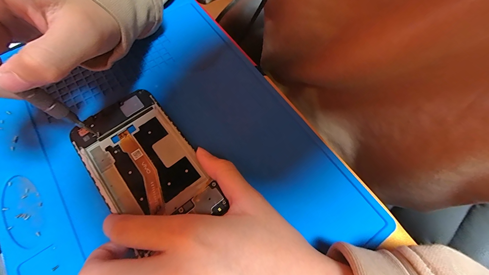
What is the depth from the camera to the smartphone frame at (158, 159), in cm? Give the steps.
Opposite edges: (135, 91), (212, 215)
True size parallel to the image plane ≈ 11.1 cm
Size in the image = √((212 - 135)² + (215 - 91)²) = 146 px
Focal length ≈ 220 px
Depth = focal length · true size / size in the image = 220 · 11.1 / 146 = 16.7 cm
